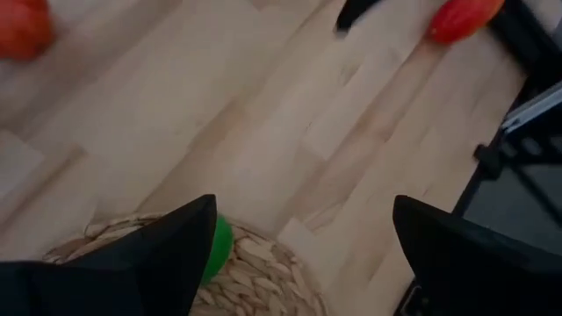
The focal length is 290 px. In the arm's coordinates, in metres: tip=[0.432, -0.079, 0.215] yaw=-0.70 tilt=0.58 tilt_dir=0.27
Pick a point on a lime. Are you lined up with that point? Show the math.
Lime: pixel (220, 247)
Going straight down, the gripper lands at: (223, 201)
Error right in the image ≈ -0.010 m
Error up in the image ≈ -0.039 m
Image right, in the arm's axes = (cos(yaw), sin(yaw)) = (cos(-0.70), sin(-0.70)) = (0.765, -0.644)
Image up, in the arm's axes = (-sin(yaw), cos(yaw)) = (0.644, 0.765)
Move = error right * image right + error up * image up = -0.010 * (0.765, -0.644) + (-0.039) * (0.644, 0.765) = (-0.033, -0.023) m
Goal = tip + move = (0.432, -0.079) + (-0.033, -0.023) = (0.399, -0.102) m
Distance to move = sqrt((-0.033)^2 + (-0.023)^2) = 0.040 m
Lined up (within 0.02 m)? 0.040 >= 0.02, so no
